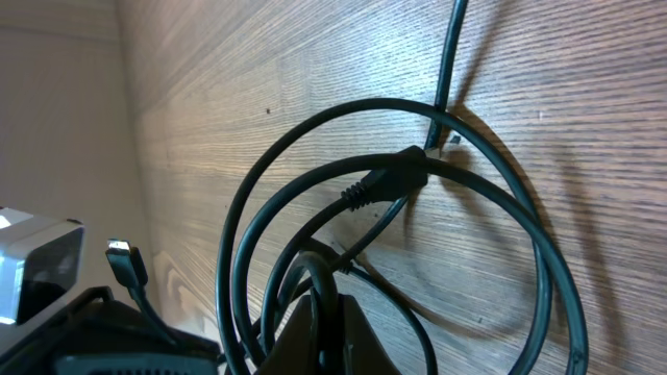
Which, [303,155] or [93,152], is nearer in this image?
[303,155]

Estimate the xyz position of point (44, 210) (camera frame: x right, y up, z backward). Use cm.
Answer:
(-56.3, -4.8, -65.9)

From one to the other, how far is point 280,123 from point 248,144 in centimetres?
6.4

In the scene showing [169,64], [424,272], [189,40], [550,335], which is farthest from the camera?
[169,64]

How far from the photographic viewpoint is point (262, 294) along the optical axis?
1.165 feet

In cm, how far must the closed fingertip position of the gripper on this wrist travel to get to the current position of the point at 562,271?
9.2

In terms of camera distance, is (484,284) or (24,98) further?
(24,98)

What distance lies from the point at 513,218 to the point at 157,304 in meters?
0.86

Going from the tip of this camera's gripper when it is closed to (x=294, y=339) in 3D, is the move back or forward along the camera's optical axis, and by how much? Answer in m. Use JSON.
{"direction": "back", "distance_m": 0.028}

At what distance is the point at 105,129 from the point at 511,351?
0.82 meters

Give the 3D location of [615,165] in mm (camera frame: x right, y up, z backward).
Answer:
(101, 8, -118)

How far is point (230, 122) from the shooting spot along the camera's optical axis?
35.4 cm

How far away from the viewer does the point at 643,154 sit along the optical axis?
0.11 meters

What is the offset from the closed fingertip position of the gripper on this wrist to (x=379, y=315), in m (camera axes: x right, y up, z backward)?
(0.033, -0.049, -0.127)

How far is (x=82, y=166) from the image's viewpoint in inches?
27.26

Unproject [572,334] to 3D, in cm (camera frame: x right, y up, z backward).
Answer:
(9.2, -5.7, -12.7)

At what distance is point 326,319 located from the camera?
0.08 m

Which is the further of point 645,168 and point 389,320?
point 389,320

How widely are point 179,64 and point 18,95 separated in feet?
1.37

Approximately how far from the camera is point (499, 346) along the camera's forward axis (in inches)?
6.33

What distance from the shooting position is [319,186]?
0.824 feet

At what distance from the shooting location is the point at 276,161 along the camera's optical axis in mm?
294

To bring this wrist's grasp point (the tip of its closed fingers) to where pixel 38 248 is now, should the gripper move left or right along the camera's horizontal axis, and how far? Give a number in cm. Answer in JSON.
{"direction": "left", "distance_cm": 14.0}

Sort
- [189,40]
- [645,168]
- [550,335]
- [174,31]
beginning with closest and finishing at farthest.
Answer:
1. [645,168]
2. [550,335]
3. [189,40]
4. [174,31]

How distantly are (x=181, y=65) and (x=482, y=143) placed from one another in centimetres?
42.2

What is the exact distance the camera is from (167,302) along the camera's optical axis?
0.73 meters

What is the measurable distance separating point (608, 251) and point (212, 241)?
0.42 metres
